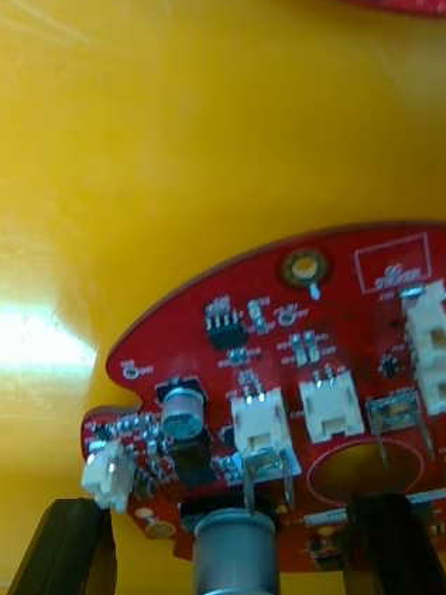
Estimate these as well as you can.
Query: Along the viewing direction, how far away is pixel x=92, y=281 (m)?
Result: 0.093 m
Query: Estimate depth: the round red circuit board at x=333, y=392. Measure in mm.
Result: 85 mm
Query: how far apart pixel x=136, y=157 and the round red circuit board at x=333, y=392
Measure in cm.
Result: 4.6 cm
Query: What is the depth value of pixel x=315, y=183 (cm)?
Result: 8.3 cm
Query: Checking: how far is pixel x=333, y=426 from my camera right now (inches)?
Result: 3.3 in
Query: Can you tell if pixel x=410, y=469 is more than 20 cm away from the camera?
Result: no
